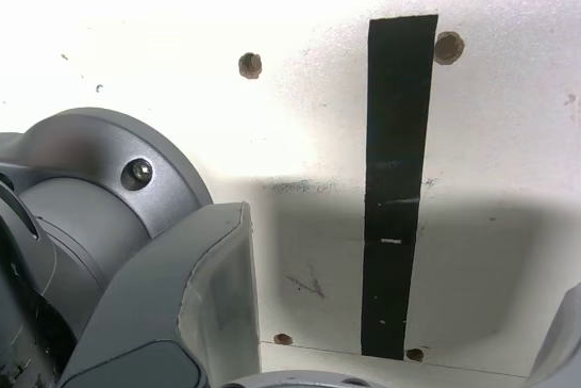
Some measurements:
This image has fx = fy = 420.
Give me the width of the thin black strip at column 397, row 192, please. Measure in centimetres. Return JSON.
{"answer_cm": 2.0}
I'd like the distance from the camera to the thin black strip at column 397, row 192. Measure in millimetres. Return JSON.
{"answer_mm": 157}
